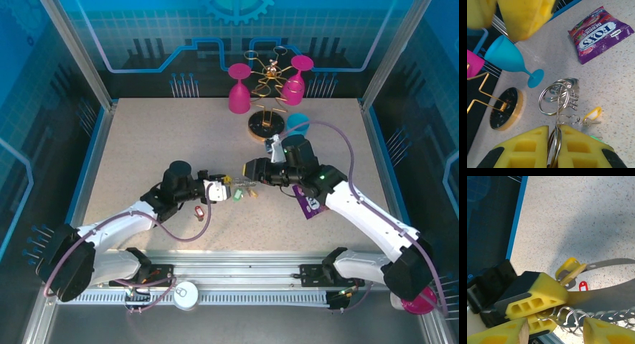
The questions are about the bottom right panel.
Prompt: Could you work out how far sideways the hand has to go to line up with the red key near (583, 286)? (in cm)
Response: right: 6.7cm

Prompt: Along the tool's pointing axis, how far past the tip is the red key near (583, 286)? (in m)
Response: 0.241m

